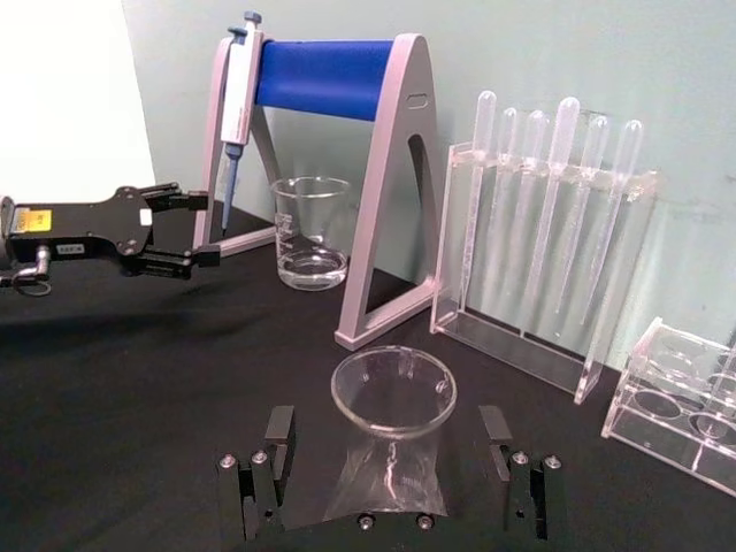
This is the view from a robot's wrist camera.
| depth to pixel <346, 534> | 10 cm |
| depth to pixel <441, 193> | 46 cm |
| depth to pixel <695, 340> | 36 cm |
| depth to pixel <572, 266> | 41 cm |
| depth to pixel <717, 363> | 35 cm |
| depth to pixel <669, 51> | 32 cm |
